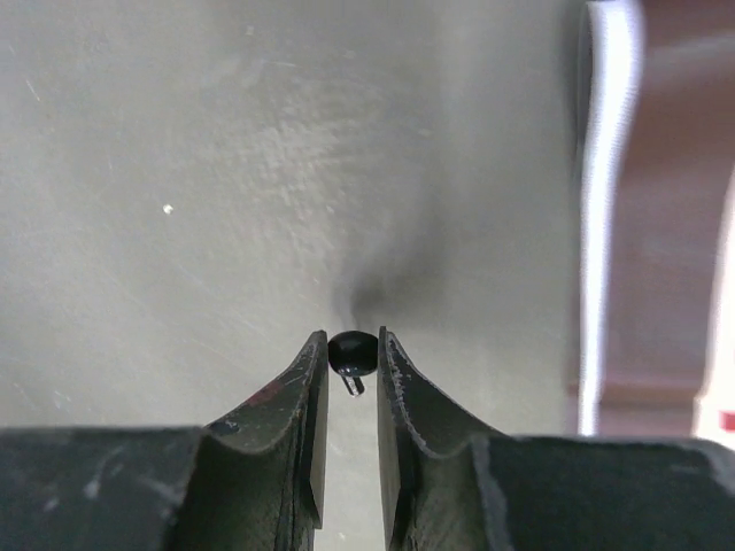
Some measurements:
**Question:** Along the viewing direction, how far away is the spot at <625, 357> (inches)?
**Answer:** 5.4

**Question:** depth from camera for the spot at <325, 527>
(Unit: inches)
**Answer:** 9.2

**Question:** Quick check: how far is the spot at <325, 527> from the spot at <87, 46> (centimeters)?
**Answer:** 23.3

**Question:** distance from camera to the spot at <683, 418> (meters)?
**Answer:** 0.141

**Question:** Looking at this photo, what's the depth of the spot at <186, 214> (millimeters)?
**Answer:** 160

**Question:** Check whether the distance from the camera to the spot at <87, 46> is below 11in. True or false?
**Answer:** true

